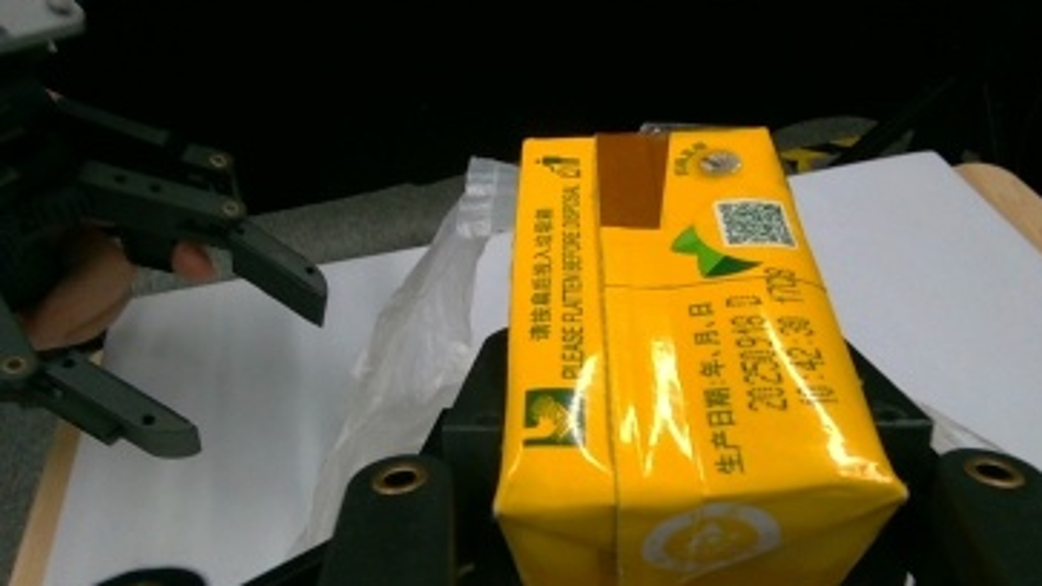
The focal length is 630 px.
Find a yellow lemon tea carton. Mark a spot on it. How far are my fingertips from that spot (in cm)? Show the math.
Where the fingertips would meet: at (656, 361), depth ≈ 11.2 cm
Yellow lemon tea carton: at (698, 495), depth ≈ 6.3 cm
Ahead = object depth - fingertip depth = 6.3 - 11.2 = -4.9 cm
Right of the fingertips ≈ 0.0 cm
Down from the fingertips ≈ 1.1 cm
Total distance = sqrt(ahead^2 + right^2 + down^2) = sqrt((-4.9)^2 + 0.0^2 + 1.1^2) = 5.0 cm
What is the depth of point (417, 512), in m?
0.063
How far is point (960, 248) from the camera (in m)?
0.362
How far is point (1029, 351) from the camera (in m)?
0.315
